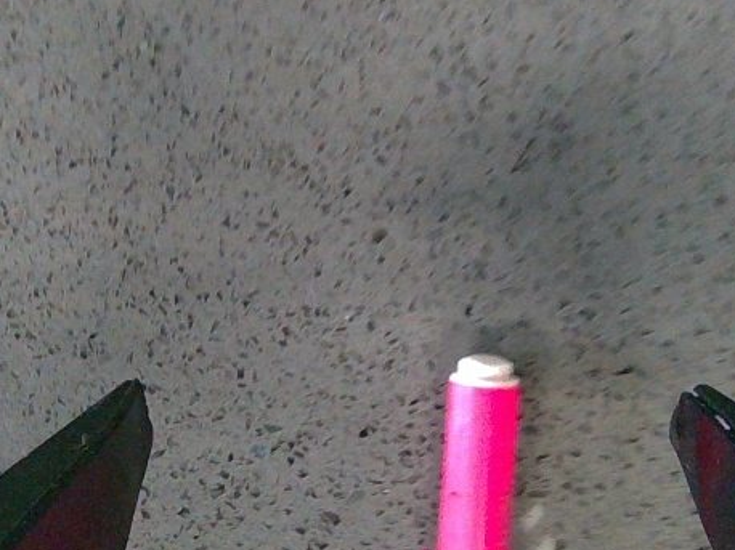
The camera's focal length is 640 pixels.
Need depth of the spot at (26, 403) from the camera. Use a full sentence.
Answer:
Measured from the camera, the spot at (26, 403) is 6.8 inches away.
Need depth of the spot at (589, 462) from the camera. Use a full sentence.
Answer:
Measured from the camera, the spot at (589, 462) is 5.7 inches away.
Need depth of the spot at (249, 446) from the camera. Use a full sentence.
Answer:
Measured from the camera, the spot at (249, 446) is 6.3 inches away.
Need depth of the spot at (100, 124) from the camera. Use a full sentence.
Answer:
Measured from the camera, the spot at (100, 124) is 6.8 inches away.
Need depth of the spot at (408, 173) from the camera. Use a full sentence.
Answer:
Measured from the camera, the spot at (408, 173) is 6.2 inches away.
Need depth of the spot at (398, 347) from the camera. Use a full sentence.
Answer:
Measured from the camera, the spot at (398, 347) is 6.1 inches away.
